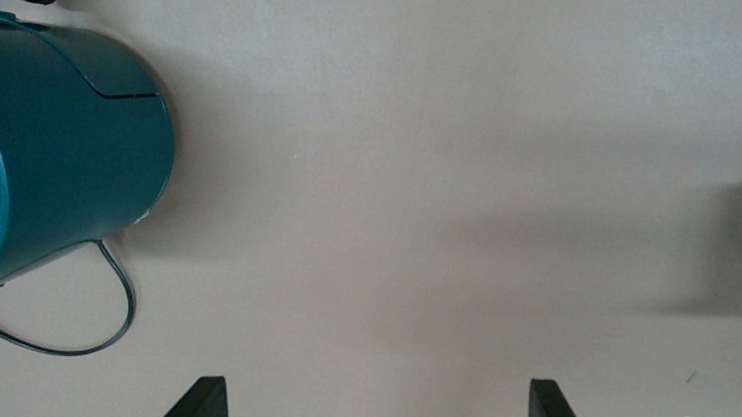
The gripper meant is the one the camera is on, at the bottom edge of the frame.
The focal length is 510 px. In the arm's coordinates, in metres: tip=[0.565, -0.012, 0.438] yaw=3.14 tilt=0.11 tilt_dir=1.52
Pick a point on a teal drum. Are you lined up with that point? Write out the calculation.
Teal drum: at (78, 134)
Spot straight below the gripper: (403, 196)
Gap right in the picture ≈ -0.260 m
Gap up in the picture ≈ 0.086 m
Picture right, in the arm's axes = (cos(yaw), sin(yaw)) = (cos(3.14), sin(3.14)) = (-1.000, 0.002)
Picture up, in the arm's axes = (-sin(yaw), cos(yaw)) = (-0.002, -1.000)
Move = gap right × picture right + gap up × picture up = -0.260 × (-1.000, 0.002) + 0.086 × (-0.002, -1.000) = (0.260, -0.087) m
New position = tip + move = (0.565, -0.012) + (0.260, -0.087) = (0.825, -0.099) m
Length of the move = √(0.260² + (-0.087)²) = 0.274 m
Lined up (within 0.02 m)? 0.274 ≥ 0.02, so no
